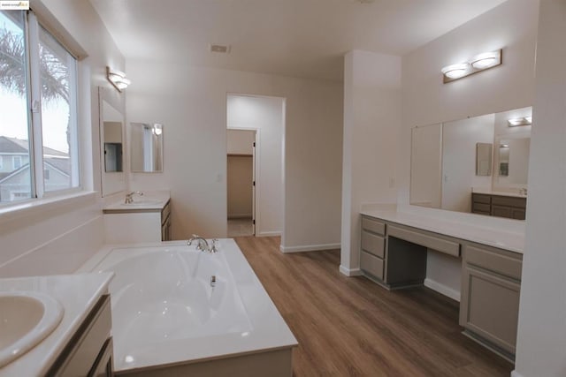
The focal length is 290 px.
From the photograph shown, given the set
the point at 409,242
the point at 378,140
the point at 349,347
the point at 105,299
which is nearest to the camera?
the point at 105,299

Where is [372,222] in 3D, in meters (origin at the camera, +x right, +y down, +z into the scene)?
(0.99, 0.38, 3.23)

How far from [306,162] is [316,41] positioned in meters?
1.79

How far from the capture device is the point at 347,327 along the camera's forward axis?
2334mm

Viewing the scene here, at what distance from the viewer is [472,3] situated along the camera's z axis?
2410mm

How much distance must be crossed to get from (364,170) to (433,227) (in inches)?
43.9

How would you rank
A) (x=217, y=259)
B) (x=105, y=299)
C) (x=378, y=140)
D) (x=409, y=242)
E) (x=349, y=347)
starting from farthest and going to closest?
(x=378, y=140), (x=409, y=242), (x=217, y=259), (x=349, y=347), (x=105, y=299)

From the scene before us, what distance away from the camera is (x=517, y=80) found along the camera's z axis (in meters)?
2.30

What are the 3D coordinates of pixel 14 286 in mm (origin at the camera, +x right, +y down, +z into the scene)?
(-882, 322, 959)

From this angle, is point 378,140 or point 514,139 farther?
point 378,140

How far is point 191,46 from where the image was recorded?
3.30 metres

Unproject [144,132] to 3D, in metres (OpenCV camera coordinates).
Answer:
(-1.82, -0.73, 3.83)

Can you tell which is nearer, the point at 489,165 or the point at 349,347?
the point at 349,347

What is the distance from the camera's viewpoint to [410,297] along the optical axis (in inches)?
114

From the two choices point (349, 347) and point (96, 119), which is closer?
point (349, 347)

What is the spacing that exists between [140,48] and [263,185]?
115 inches

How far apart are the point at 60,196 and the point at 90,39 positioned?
137cm

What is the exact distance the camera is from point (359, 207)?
11.4 ft

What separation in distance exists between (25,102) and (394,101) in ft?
11.2

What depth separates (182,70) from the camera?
3889 mm

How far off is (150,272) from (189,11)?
7.56 feet

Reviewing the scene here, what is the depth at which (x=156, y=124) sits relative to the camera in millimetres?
3854

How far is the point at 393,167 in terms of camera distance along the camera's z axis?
3.59 metres
